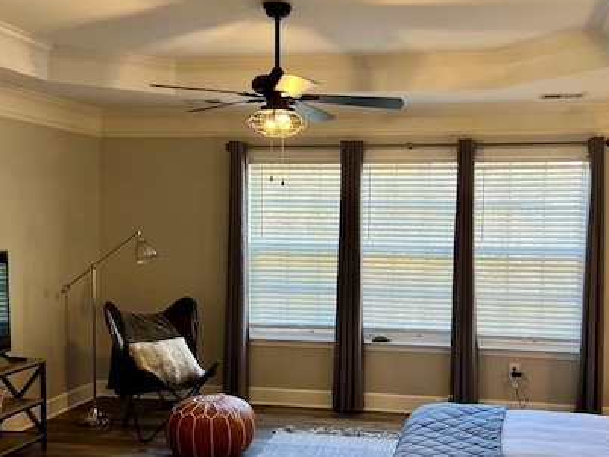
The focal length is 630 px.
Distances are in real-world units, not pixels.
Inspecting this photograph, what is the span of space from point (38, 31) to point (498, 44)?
9.55 feet

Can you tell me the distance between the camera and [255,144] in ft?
18.5

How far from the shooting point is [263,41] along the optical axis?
417 cm

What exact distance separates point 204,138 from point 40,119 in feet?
4.24

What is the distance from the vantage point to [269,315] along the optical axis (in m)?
5.66

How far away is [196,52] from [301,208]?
1.66 metres

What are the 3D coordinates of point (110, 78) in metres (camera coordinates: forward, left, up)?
(4.64, 1.35, 1.05)

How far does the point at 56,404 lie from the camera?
5.40 m

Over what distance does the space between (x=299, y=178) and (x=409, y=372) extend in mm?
1930

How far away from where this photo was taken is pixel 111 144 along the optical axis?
5936mm

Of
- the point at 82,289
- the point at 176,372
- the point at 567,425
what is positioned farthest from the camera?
the point at 82,289

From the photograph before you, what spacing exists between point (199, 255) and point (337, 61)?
2.22 m

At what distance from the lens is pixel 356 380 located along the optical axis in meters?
5.30

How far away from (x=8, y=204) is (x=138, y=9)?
209 cm

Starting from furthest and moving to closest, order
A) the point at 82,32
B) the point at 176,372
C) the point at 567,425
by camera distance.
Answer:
the point at 176,372 → the point at 82,32 → the point at 567,425

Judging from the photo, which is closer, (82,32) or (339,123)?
(82,32)

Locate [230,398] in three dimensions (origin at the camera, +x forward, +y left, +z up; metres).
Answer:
(4.36, 0.50, -1.16)

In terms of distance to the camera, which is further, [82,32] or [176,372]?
[176,372]

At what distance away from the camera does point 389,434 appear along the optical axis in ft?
15.5

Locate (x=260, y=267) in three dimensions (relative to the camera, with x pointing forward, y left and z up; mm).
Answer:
(5685, 383, -354)

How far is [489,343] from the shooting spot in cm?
520

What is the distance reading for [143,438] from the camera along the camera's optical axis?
4.74 metres

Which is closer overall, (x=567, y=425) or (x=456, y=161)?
(x=567, y=425)
